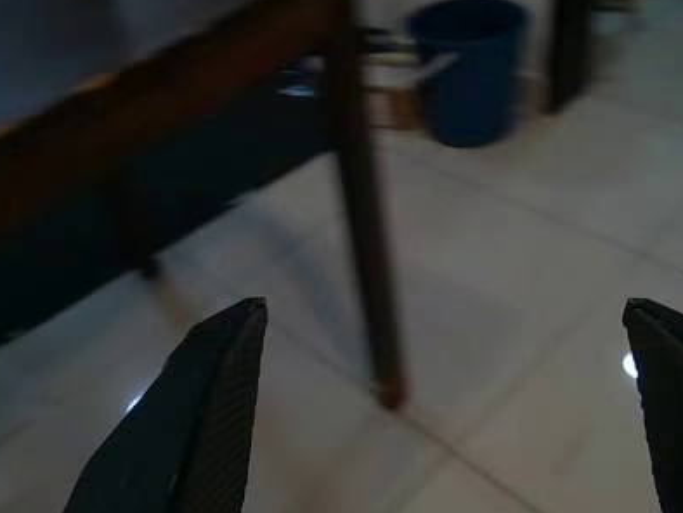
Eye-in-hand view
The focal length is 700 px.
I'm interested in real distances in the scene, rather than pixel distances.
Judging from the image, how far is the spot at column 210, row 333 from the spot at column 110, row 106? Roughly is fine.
16 in.
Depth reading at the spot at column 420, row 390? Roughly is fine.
41 in.
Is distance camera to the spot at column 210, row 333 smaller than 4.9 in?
Yep.
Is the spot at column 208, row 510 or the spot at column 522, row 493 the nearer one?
The spot at column 208, row 510.
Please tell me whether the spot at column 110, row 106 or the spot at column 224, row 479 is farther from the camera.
The spot at column 110, row 106.
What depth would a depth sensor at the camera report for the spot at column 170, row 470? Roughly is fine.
3 in.
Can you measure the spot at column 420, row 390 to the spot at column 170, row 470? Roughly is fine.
39 in.
